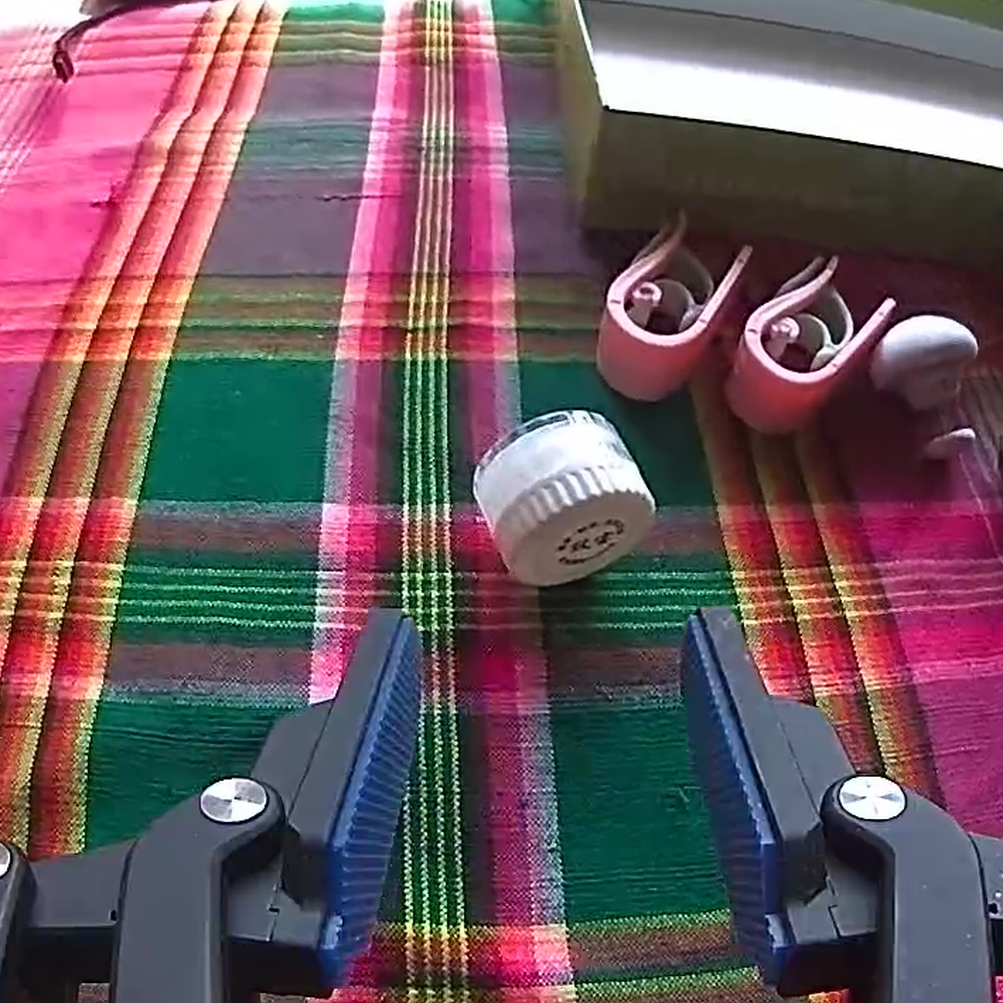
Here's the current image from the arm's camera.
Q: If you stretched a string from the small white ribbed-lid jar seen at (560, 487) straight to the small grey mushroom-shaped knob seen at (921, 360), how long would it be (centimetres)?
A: 9.0cm
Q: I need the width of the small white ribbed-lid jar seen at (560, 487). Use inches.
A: 1.0in
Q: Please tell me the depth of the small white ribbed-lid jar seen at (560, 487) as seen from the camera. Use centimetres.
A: 13.5cm
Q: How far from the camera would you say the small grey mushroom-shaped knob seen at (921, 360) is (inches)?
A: 6.8in
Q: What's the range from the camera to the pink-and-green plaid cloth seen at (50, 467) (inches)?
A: 6.1in
